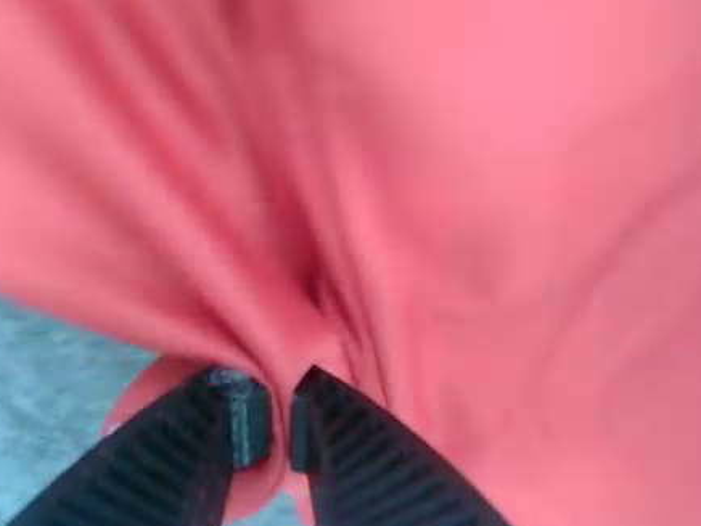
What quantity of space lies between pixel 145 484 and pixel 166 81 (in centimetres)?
6.8

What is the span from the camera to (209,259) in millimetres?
131

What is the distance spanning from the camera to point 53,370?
167 mm

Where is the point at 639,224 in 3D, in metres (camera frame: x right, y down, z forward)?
(0.057, -0.008, 0.145)

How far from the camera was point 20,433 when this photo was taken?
17.7 centimetres

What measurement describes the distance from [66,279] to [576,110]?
10.1cm

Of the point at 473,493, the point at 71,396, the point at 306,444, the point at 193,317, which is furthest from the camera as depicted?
the point at 71,396

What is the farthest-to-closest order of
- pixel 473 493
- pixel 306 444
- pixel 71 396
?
pixel 71 396
pixel 306 444
pixel 473 493

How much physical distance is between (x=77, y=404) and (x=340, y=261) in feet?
0.26

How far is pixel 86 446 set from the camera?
0.18 m

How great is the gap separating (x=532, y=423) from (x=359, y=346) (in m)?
0.05

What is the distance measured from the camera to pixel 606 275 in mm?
150

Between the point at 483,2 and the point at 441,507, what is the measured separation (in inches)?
3.18

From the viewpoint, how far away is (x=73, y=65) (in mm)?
120

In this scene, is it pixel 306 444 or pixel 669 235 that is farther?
pixel 669 235

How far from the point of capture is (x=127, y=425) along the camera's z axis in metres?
0.11

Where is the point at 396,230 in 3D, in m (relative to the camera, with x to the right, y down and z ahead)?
(0.009, -0.006, 0.140)

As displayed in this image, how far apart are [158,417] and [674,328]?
0.11 metres

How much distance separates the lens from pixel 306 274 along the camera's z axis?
5.63 inches

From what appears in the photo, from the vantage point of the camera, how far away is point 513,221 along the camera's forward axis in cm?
14.1

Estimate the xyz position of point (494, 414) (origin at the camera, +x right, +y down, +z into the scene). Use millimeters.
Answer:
(32, 34, 164)

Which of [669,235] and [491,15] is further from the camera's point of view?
[669,235]
